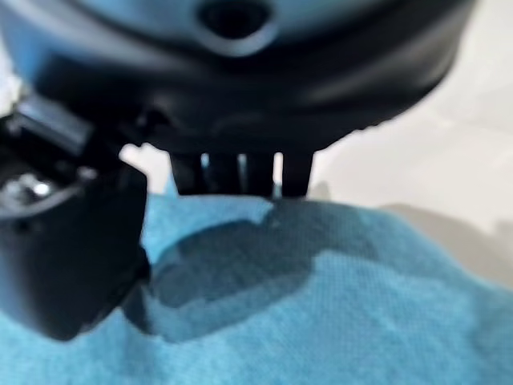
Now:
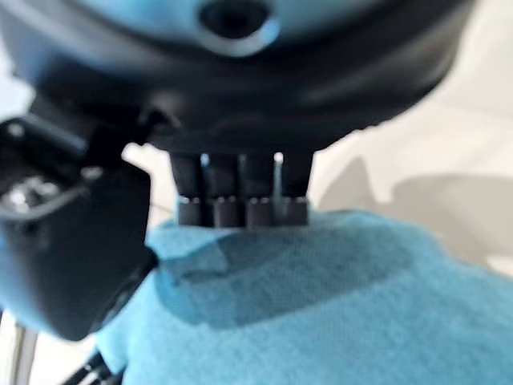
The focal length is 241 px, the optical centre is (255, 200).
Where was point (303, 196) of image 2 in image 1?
on the gripper
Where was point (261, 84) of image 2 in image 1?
on the gripper
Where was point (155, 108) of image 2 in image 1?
on the gripper
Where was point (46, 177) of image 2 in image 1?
on the gripper
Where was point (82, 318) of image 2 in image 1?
on the gripper
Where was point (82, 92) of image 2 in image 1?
on the gripper
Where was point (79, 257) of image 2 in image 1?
on the gripper
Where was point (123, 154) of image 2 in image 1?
on the gripper
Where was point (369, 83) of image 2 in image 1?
on the gripper
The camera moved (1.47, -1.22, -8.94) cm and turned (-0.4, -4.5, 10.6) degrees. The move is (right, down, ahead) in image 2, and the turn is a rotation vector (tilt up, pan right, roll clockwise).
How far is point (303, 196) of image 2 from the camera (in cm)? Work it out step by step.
In image 1: it moves with the camera, so can't triangulate
Depth by eye ≈ 11.3 cm
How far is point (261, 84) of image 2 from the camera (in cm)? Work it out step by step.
In image 1: it moves with the camera, so can't triangulate
Depth by eye ≈ 5.2 cm
